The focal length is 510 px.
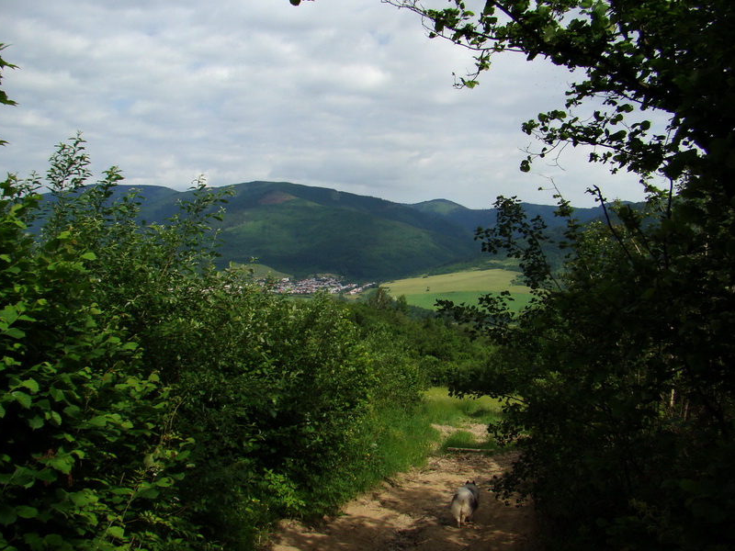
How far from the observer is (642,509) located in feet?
13.0

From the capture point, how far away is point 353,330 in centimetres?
1139

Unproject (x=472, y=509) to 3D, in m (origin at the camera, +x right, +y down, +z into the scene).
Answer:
(1.85, 4.11, 8.87)

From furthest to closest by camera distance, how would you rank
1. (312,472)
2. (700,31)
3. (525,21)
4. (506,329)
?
(312,472) → (506,329) → (525,21) → (700,31)

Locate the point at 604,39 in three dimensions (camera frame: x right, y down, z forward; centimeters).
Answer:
(202, -201, 429)

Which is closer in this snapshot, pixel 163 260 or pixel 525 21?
pixel 525 21

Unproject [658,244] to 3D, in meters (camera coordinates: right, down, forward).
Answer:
(2.08, -0.22, 3.59)

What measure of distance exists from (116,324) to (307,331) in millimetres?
4483

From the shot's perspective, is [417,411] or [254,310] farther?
[417,411]

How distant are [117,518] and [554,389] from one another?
16.3ft

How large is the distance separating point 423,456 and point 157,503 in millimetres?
9825

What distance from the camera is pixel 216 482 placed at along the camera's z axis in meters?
6.15

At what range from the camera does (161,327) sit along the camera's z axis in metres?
6.02

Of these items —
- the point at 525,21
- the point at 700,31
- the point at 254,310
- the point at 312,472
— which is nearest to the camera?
the point at 700,31

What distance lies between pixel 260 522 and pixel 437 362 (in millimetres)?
32691

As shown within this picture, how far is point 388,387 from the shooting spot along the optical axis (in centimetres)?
1787

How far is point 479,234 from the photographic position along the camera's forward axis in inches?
249

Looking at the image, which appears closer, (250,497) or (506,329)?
(506,329)

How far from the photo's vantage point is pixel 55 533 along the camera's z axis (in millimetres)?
3677

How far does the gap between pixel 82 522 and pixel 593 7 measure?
571 cm

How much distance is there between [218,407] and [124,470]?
253 cm

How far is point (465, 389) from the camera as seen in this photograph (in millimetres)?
6875

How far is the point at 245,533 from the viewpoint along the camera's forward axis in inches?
269
